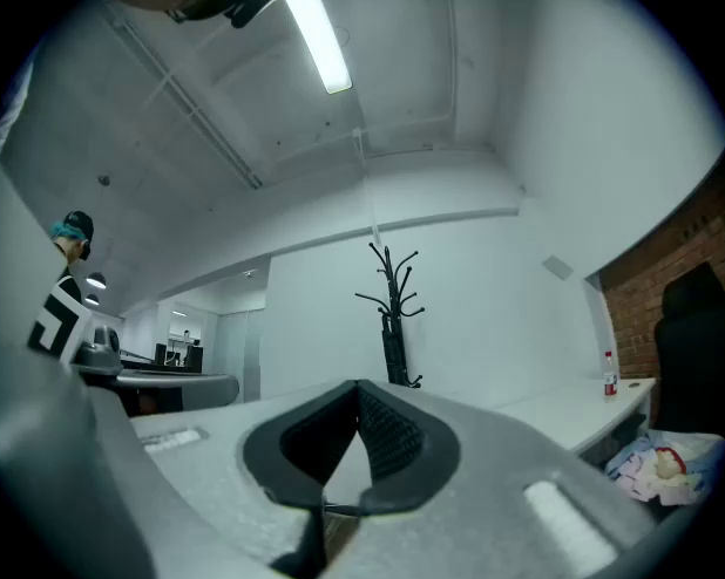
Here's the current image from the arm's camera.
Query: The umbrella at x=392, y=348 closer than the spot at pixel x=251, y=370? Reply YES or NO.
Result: YES.
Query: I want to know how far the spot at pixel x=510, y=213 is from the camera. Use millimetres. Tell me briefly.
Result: From where the picture was taken, the spot at pixel x=510, y=213 is about 1273 millimetres away.
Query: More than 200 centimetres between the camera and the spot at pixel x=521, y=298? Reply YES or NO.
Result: NO.
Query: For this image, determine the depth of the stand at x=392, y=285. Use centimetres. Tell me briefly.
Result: The distance between the lens and the stand at x=392, y=285 is 93.4 centimetres.
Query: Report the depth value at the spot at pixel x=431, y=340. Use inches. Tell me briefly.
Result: Looking through the camera, the spot at pixel x=431, y=340 is about 43.4 inches away.
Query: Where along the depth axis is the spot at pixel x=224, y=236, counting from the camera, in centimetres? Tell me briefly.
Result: From the viewpoint of this photo, the spot at pixel x=224, y=236 is 209.2 centimetres away.
